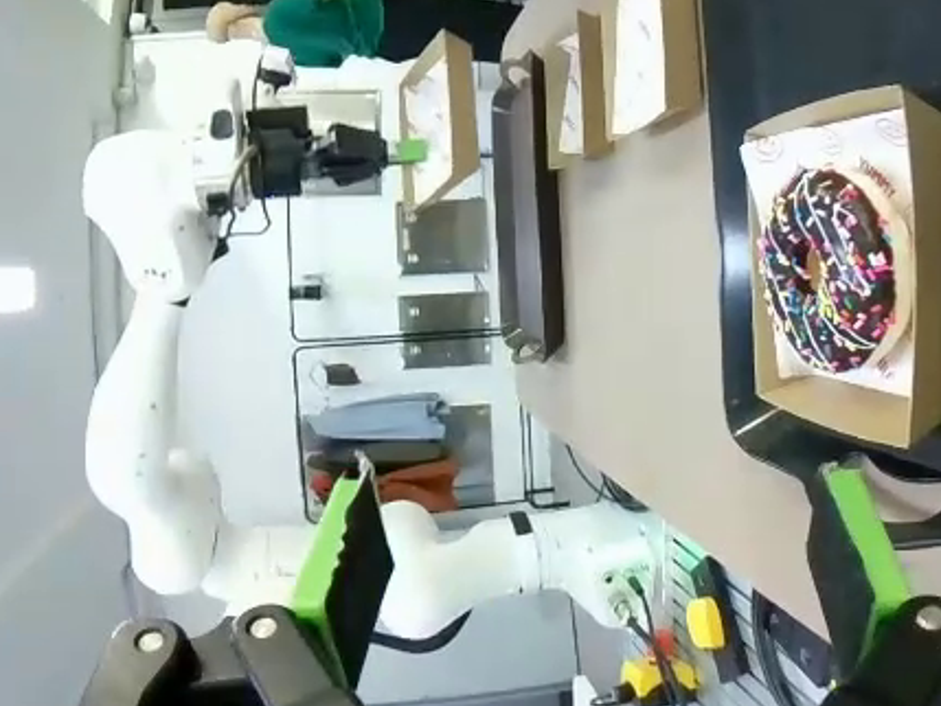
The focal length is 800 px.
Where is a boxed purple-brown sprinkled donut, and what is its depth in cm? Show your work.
Location: (847, 169)
Opposite edges: (843, 97), (859, 436)
Size in pixels = √((859 − 843)² + (436 − 97)²) = 339 px
Real size ≈ 14.7 cm
Depth = focal length × real size / size in pixels = 800 × 14.7 / 339 = 34.7 cm
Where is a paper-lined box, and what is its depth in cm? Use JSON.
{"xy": [437, 88], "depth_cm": 72.2}
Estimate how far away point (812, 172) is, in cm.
34.5
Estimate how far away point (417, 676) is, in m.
4.17
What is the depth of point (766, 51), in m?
0.45
